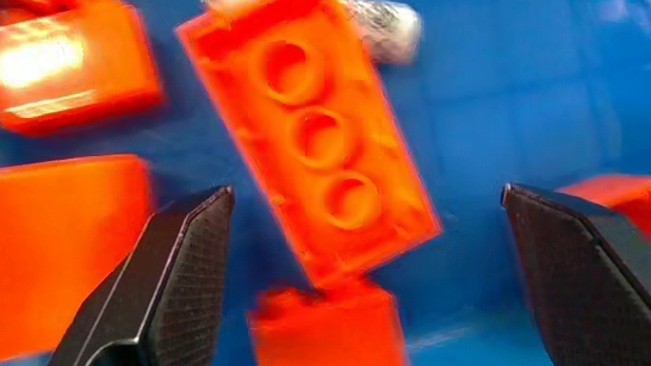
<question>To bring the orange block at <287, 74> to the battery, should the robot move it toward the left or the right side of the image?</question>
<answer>right</answer>
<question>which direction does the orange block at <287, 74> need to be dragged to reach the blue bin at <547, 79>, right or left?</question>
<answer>right</answer>
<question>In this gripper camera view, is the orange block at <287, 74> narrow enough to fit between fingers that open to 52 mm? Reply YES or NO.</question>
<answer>YES</answer>
